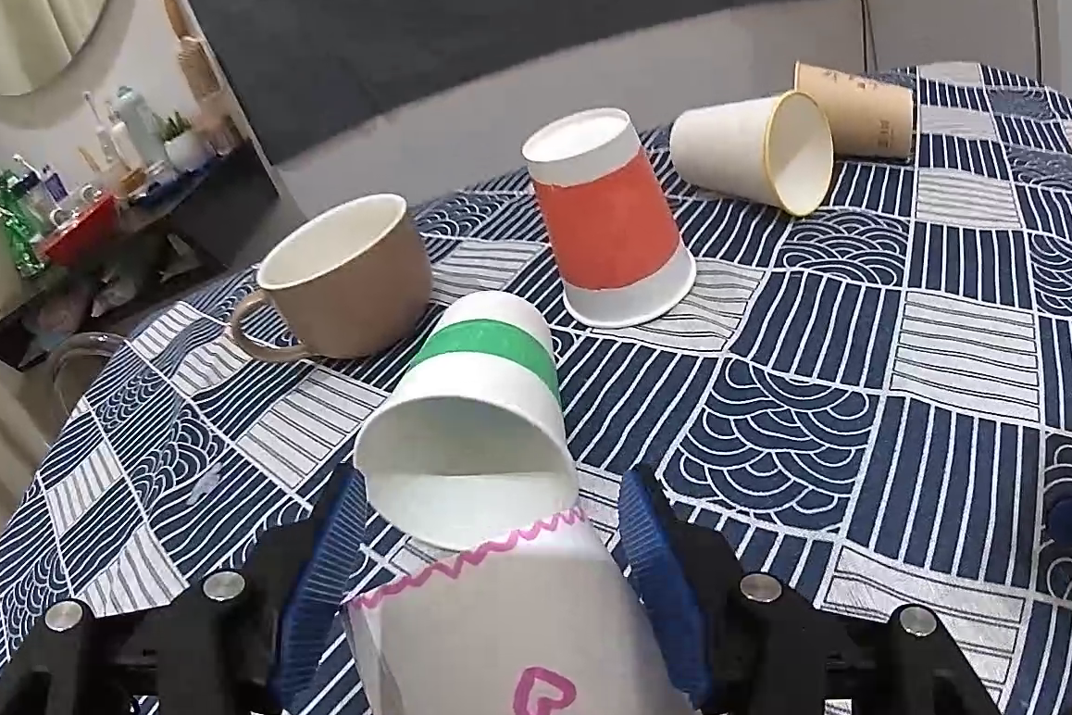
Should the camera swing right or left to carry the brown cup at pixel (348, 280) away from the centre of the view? right
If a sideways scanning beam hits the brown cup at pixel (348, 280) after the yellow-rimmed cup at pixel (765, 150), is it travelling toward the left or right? left
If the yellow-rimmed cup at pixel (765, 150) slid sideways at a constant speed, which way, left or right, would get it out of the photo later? left
